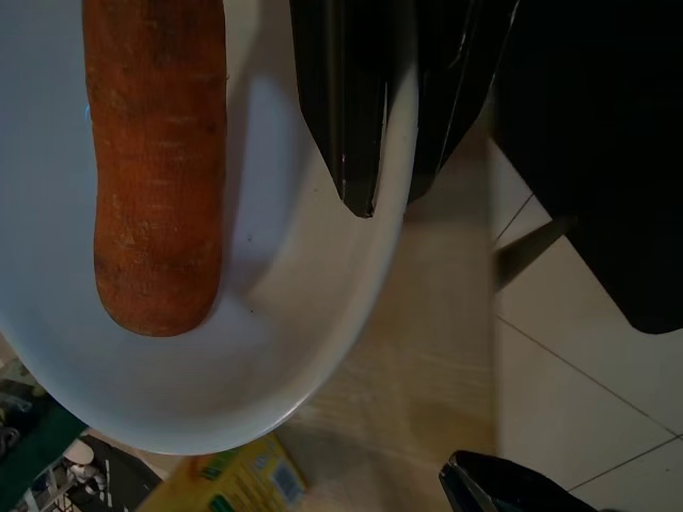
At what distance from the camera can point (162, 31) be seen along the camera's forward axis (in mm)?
87

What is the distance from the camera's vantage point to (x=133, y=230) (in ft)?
0.346

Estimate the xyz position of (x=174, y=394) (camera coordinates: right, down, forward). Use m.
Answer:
(-0.043, 0.034, 0.110)

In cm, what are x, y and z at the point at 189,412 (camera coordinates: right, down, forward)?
(-3.7, 3.6, 10.2)

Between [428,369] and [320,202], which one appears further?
[428,369]

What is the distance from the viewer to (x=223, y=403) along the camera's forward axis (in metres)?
0.102

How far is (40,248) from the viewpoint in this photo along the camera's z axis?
130mm

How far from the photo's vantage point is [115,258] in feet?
0.362

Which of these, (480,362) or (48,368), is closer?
(48,368)

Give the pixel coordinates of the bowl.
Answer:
(278, 353)

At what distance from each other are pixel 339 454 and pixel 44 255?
0.239 m

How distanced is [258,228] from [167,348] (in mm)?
45

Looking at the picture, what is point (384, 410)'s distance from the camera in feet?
0.815

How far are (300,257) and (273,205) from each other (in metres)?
0.020

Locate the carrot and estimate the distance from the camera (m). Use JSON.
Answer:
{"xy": [158, 161], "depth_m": 0.098}

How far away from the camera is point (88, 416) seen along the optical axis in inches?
3.98

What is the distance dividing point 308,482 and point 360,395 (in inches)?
5.62

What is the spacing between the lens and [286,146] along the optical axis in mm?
126

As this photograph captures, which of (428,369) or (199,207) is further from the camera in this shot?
(428,369)
